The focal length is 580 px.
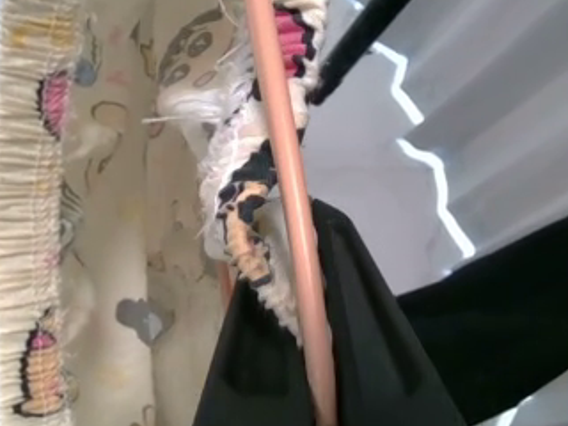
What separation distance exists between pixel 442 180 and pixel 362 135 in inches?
10.29

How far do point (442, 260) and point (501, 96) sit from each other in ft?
1.435

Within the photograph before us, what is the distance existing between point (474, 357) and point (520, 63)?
100.9 centimetres

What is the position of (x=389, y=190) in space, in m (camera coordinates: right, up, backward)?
(0.285, 0.060, -1.583)

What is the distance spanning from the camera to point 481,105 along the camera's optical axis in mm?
1507

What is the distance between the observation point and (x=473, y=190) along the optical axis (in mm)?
1563

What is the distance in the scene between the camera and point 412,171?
1646 millimetres

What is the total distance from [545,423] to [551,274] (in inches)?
39.76

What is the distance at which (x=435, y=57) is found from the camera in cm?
164.0

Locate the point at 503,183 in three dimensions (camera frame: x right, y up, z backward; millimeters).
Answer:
(546, 72, -1468)

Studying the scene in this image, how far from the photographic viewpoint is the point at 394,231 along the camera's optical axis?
153.1cm

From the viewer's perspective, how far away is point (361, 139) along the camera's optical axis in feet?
5.295

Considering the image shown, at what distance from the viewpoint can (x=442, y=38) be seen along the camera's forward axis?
5.305 feet

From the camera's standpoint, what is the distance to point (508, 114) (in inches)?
56.65

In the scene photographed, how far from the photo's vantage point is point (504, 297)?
0.600 m

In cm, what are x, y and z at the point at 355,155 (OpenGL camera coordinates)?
(19.4, 15.7, -158.6)
